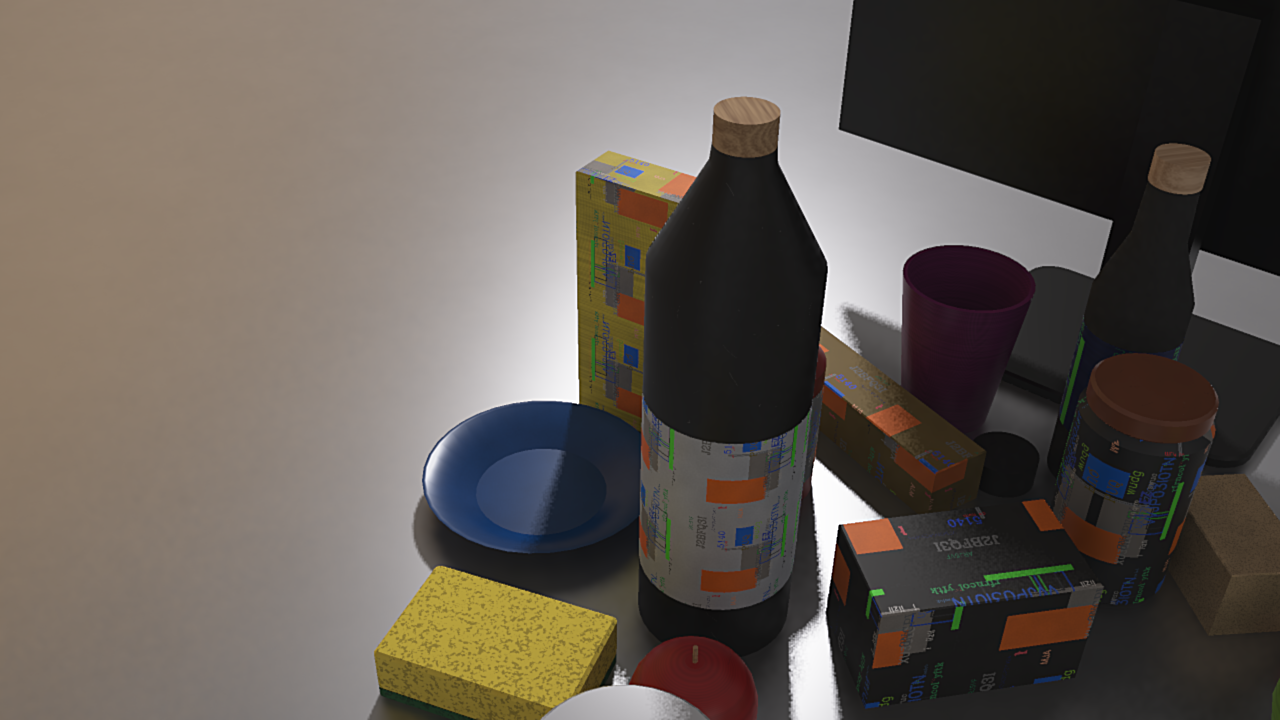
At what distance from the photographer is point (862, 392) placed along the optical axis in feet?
2.796

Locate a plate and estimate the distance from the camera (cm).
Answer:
(536,476), 83.3 cm

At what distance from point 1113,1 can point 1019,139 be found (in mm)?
121

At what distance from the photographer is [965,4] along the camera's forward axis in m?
0.909

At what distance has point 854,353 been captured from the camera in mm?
890

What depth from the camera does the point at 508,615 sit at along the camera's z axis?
2.268 feet

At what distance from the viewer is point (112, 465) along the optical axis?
0.841 m

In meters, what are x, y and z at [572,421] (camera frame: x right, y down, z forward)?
(-0.046, 0.042, 0.864)

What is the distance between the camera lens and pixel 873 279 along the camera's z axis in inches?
41.30

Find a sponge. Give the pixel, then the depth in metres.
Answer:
[492, 650], 0.671 metres

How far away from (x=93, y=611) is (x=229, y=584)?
0.249 ft

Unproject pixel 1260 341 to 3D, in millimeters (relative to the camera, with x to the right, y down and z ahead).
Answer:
(470, -14, 965)

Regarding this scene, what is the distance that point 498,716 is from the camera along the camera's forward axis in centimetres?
65.8

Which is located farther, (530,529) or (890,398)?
(890,398)

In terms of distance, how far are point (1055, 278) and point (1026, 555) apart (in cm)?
41.4

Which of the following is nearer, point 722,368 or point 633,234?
point 722,368

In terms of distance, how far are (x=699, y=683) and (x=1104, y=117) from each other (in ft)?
1.665

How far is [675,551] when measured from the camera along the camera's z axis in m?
0.676
